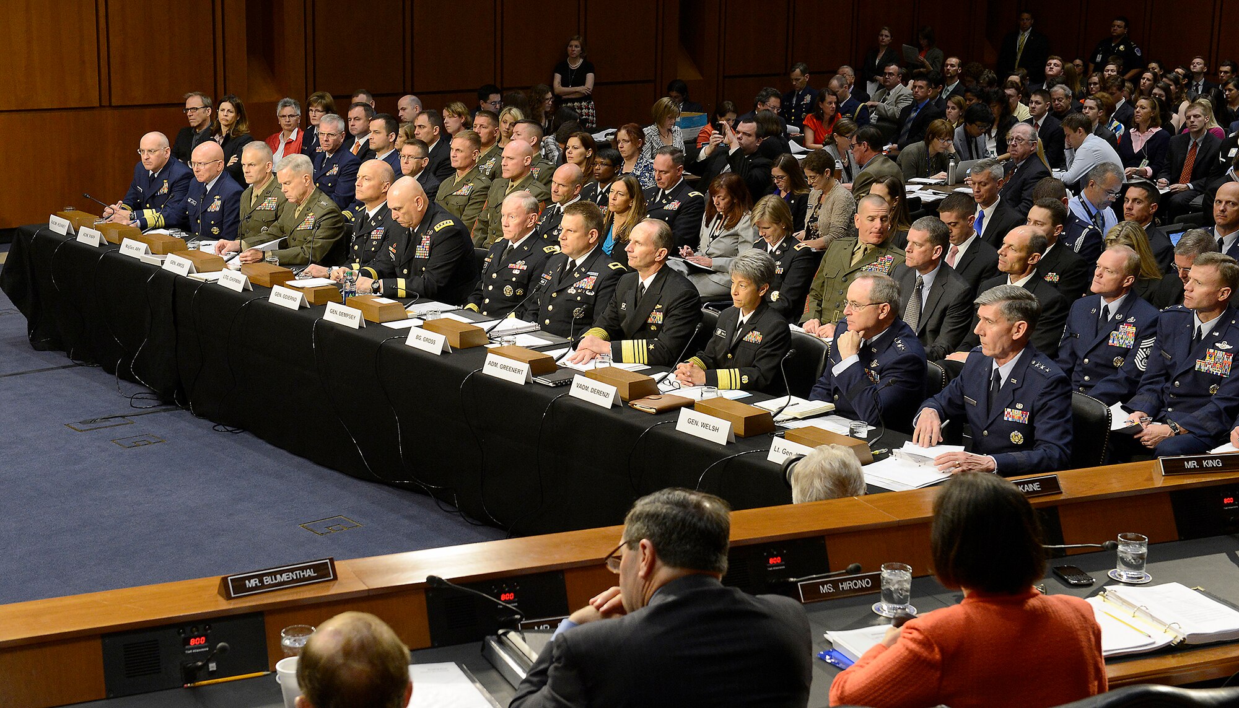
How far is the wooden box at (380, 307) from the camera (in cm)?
547.3
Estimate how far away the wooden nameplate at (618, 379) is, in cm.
437.5
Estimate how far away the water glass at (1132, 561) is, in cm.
285.2
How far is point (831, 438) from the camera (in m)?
3.72
